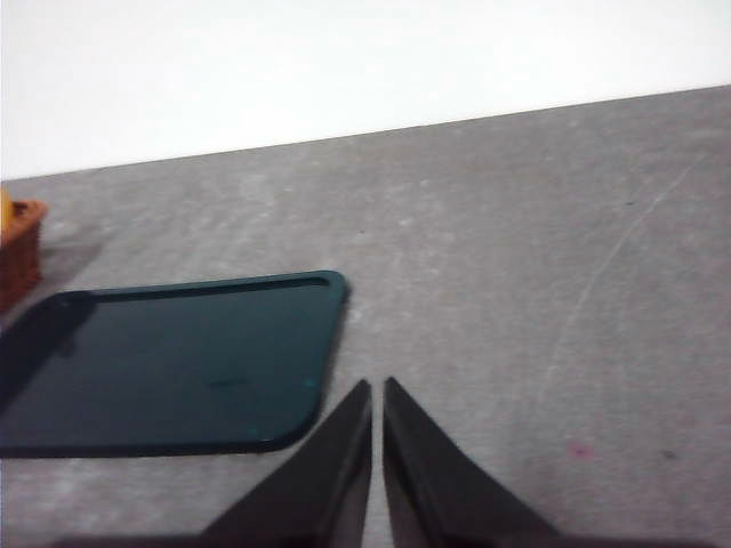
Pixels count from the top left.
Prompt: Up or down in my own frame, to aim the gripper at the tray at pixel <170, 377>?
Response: down

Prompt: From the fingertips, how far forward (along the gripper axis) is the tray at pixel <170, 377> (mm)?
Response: 179

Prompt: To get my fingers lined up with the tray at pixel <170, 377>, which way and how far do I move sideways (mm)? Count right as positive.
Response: -130

